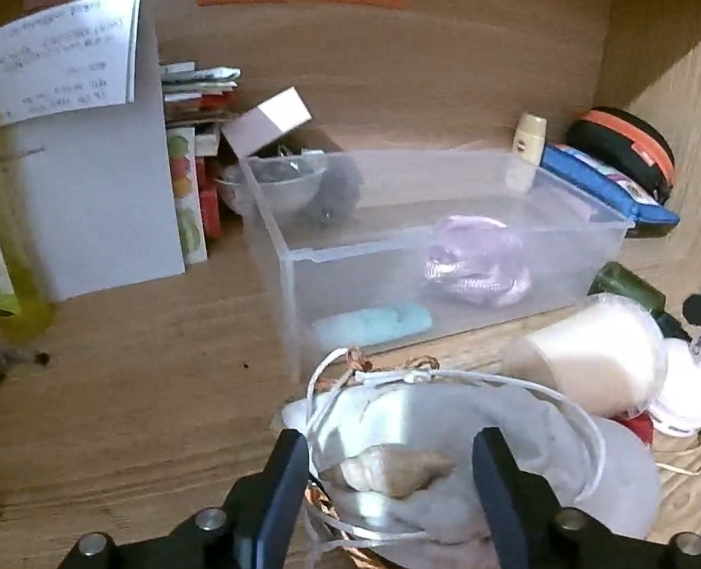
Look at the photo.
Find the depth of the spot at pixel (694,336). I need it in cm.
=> ~26.2 centimetres
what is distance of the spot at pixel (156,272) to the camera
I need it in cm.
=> ~30.4 centimetres
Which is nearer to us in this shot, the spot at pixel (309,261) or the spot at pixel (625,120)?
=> the spot at pixel (309,261)
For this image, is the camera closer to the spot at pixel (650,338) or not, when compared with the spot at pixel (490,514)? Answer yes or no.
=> no
